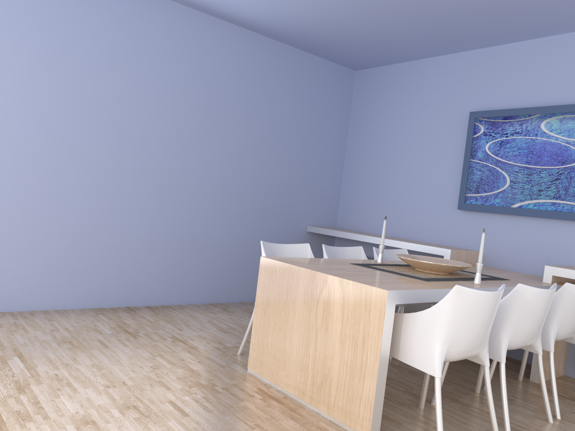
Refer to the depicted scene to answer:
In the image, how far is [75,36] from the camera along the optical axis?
12.7 feet

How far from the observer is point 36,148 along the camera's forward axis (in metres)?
3.78

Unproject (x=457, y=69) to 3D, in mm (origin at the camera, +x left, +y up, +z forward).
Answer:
(-1634, 1403, 4775)

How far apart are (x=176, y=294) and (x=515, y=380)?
2901 mm

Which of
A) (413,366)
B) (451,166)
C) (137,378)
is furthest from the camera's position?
(451,166)

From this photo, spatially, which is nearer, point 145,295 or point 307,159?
point 145,295

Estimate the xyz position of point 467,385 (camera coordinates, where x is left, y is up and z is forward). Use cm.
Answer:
(-120, -113, 331)

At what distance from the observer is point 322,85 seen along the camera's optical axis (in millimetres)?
5516

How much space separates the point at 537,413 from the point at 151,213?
327cm

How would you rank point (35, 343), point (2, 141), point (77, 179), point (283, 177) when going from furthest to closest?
point (283, 177), point (77, 179), point (2, 141), point (35, 343)

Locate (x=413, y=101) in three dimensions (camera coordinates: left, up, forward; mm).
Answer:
(-1299, 1183, 5154)

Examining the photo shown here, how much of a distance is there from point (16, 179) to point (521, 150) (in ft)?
13.2

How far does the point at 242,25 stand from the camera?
4.75 m

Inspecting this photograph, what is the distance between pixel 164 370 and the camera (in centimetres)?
293

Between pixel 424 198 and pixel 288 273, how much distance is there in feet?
8.37

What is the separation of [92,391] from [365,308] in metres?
1.43

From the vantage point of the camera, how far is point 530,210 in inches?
160

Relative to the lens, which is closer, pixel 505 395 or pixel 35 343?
pixel 505 395

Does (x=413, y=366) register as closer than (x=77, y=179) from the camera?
Yes

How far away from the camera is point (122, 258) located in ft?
14.0

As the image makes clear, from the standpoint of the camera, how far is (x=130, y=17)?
4.13 meters

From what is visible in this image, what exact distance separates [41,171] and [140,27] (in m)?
1.45

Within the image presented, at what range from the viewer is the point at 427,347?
229 centimetres
